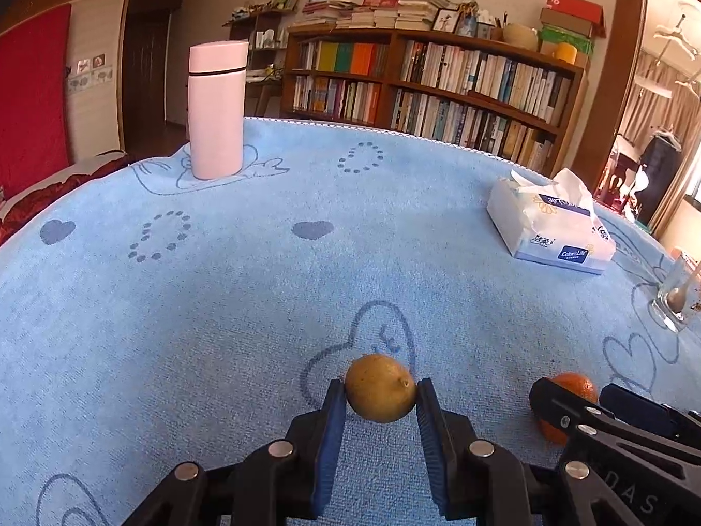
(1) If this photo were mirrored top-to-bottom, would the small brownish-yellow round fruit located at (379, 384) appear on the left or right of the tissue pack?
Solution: Left
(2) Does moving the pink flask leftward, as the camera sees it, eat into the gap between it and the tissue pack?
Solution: No
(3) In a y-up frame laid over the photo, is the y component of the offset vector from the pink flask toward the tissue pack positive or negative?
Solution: Negative
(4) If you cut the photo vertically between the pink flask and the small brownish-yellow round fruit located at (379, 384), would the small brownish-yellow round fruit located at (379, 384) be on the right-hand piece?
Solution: Yes
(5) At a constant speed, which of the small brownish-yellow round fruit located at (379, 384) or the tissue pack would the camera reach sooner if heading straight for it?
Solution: The small brownish-yellow round fruit
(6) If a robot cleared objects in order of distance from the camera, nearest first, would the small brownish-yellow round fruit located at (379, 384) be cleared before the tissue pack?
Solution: Yes
